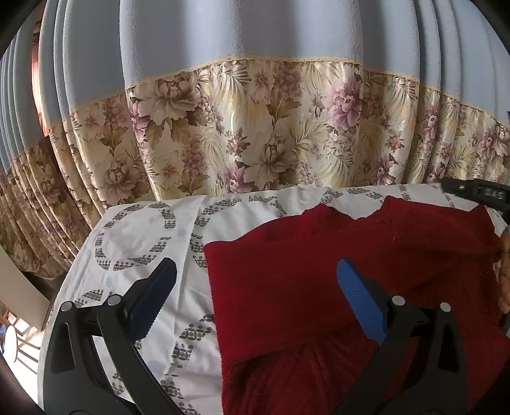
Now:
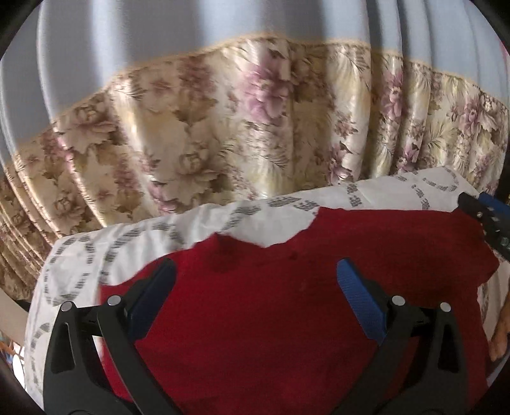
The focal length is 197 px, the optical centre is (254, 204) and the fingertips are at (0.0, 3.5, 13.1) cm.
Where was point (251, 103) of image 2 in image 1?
[336, 112]
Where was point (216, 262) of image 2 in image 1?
[330, 223]
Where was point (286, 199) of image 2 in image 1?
[359, 189]
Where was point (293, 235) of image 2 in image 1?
[371, 213]
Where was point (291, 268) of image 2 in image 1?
[383, 228]
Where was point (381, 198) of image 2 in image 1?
[422, 197]
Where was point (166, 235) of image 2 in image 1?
[268, 205]
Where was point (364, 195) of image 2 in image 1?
[411, 194]
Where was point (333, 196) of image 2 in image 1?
[391, 192]
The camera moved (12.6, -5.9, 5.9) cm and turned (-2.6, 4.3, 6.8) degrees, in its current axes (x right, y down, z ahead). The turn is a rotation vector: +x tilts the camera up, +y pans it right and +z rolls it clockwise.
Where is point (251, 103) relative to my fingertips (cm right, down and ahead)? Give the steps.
In image 1: (336, 112)
Lens distortion: too large to triangulate
Depth ≈ 30.4 cm
Right of the camera ≈ -0.5 cm
Down from the camera ≈ -17.1 cm
From the fingertips = (right, down, depth) − fingertips = (-0.5, -17.1, 30.4) − (0.0, 3.5, 13.1) = (-0.5, -20.6, 17.3) cm
Is that point where the fingertips would close? no
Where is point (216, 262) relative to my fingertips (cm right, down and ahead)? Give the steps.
In image 1: (330, 223)
Lens distortion: too large to triangulate
Depth ≈ 19.7 cm
Right of the camera ≈ -4.0 cm
Down from the camera ≈ 6.1 cm
From the fingertips = (right, down, depth) − fingertips = (-4.0, 6.1, 19.7) − (0.0, 3.5, 13.1) = (-4.0, 2.6, 6.6) cm
Is that point where the fingertips would close? no
